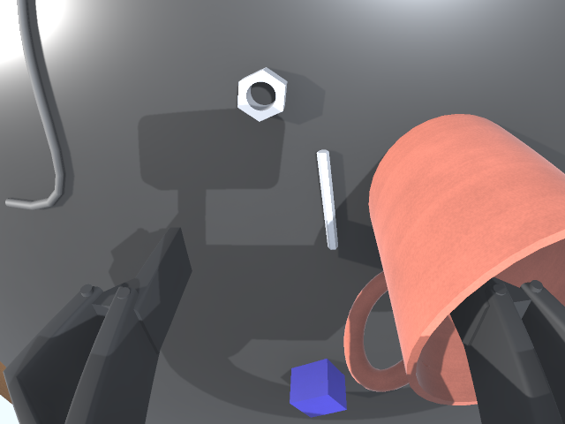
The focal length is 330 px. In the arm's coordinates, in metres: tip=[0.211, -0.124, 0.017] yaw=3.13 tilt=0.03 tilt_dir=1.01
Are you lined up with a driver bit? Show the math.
Driver bit: at (327, 198)
Where the gripper would land: (312, 198)
Offset right in the image ≈ 0.008 m
Offset up in the image ≈ 0.003 m
Image right, in the arm's axes = (cos(yaw), sin(yaw)) = (cos(3.13), sin(3.13)) = (-1.000, 0.012)
Image up, in the arm's axes = (-sin(yaw), cos(yaw)) = (-0.012, -1.000)
Move = offset right × image right + offset up × image up = 0.008 × (-1.000, 0.012) + 0.003 × (-0.012, -1.000) = (-0.008, -0.003) m
Target = tip + move = (0.211, -0.124) + (-0.008, -0.003) = (0.203, -0.127) m
Length of the move = √((-0.008)² + (-0.003)²) = 0.009 m
Lined up (within 0.02 m)? 0.009 < 0.02, so yes
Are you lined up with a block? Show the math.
Block: at (318, 389)
Where the gripper would land: (312, 198)
Offset right in the image ≈ 0.004 m
Offset up in the image ≈ -0.145 m
Image right, in the arm's axes = (cos(yaw), sin(yaw)) = (cos(3.13), sin(3.13)) = (-1.000, 0.012)
Image up, in the arm's axes = (-sin(yaw), cos(yaw)) = (-0.012, -1.000)
Move = offset right × image right + offset up × image up = 0.004 × (-1.000, 0.012) + (-0.145) × (-0.012, -1.000) = (-0.002, 0.145) m
Target = tip + move = (0.211, -0.124) + (-0.002, 0.145) = (0.209, 0.021) m
Length of the move = √((-0.002)² + 0.145²) = 0.145 m
Lined up (within 0.02 m)? 0.145 ≥ 0.02, so no
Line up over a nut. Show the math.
Nut: at (252, 104)
Where the gripper would land: (312, 198)
Offset right in the image ≈ -0.026 m
Offset up in the image ≈ 0.050 m
Image right, in the arm's axes = (cos(yaw), sin(yaw)) = (cos(3.13), sin(3.13)) = (-1.000, 0.012)
Image up, in the arm's axes = (-sin(yaw), cos(yaw)) = (-0.012, -1.000)
Move = offset right × image right + offset up × image up = -0.026 × (-1.000, 0.012) + 0.050 × (-0.012, -1.000) = (0.025, -0.050) m
Target = tip + move = (0.211, -0.124) + (0.025, -0.050) = (0.236, -0.174) m
Length of the move = √(0.025² + (-0.050)²) = 0.056 m
Already lined up (within 0.02 m)? 0.056 ≥ 0.02, so no
